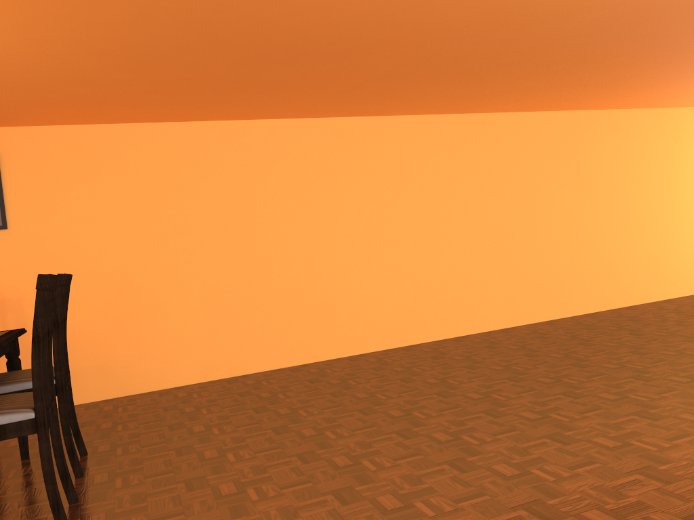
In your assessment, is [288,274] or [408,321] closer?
[288,274]

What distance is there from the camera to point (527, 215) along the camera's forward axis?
192 inches

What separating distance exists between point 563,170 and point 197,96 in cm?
311

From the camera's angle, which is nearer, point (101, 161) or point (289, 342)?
point (101, 161)

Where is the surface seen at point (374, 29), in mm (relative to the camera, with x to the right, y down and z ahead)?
(120, -1009, 2628)

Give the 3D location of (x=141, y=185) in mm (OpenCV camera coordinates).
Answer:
(-1309, -474, 3837)

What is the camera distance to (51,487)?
5.91 feet

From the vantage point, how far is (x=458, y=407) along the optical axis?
2.72 metres

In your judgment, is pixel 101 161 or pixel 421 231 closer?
pixel 101 161

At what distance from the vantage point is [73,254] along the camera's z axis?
3.69 m

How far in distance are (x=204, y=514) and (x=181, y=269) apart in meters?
2.26

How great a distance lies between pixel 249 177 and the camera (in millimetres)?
4085

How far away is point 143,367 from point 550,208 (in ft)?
11.1

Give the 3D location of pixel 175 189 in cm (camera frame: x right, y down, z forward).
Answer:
(-111, -46, 391)

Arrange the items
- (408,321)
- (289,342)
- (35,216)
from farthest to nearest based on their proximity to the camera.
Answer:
(408,321)
(289,342)
(35,216)

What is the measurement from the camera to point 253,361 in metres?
4.07

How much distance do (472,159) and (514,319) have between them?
132 cm

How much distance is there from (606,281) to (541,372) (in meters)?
2.29

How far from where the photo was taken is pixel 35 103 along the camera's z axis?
10.4 ft

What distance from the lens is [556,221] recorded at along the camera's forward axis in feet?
16.3

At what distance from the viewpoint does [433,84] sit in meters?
3.68

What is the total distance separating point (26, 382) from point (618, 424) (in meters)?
2.26

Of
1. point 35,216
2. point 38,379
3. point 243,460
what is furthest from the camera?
point 35,216
